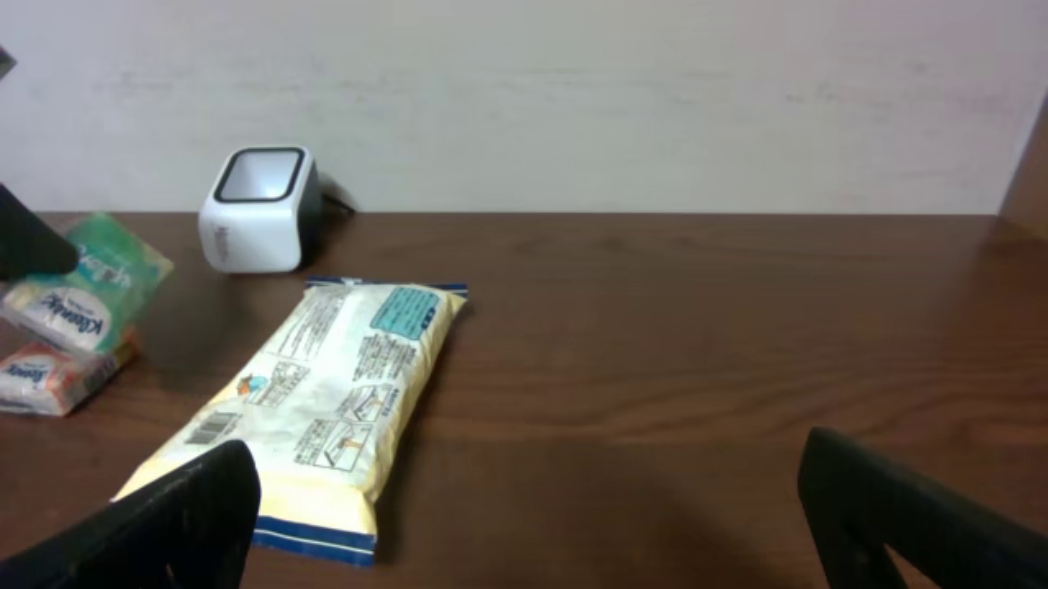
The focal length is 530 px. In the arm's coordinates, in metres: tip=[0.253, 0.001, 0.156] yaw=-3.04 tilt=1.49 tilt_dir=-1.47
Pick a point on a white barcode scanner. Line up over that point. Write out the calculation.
White barcode scanner: pixel (259, 215)
Spot straight below the gripper: below the picture
Error right in the picture ≈ -0.230 m
Error up in the picture ≈ 0.372 m
Picture right, in the arm's axes = (cos(yaw), sin(yaw)) = (cos(-3.04), sin(-3.04)) = (-0.995, -0.101)
Picture up, in the arm's axes = (-sin(yaw), cos(yaw)) = (0.101, -0.995)
Move = error right * picture right + error up * picture up = -0.230 * (-0.995, -0.101) + 0.372 * (0.101, -0.995) = (0.266, -0.347) m
Goal = tip + move = (0.253, 0.001) + (0.266, -0.347) = (0.519, -0.346) m
Length of the move = sqrt(0.266^2 + (-0.347)^2) = 0.437 m
Lined up before moving (within 0.02 m)? 0.437 >= 0.02, so no
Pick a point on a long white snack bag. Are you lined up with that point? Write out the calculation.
Long white snack bag: pixel (318, 400)
Spot straight below the gripper: below the picture
Error right in the picture ≈ -0.113 m
Error up in the picture ≈ 0.161 m
Picture right, in the arm's axes = (cos(yaw), sin(yaw)) = (cos(-3.04), sin(-3.04)) = (-0.995, -0.101)
Picture up, in the arm's axes = (-sin(yaw), cos(yaw)) = (0.101, -0.995)
Move = error right * picture right + error up * picture up = -0.113 * (-0.995, -0.101) + 0.161 * (0.101, -0.995) = (0.129, -0.149) m
Goal = tip + move = (0.253, 0.001) + (0.129, -0.149) = (0.382, -0.148) m
Length of the move = sqrt(0.129^2 + (-0.149)^2) = 0.197 m
Lined up (within 0.02 m)? 0.197 >= 0.02, so no
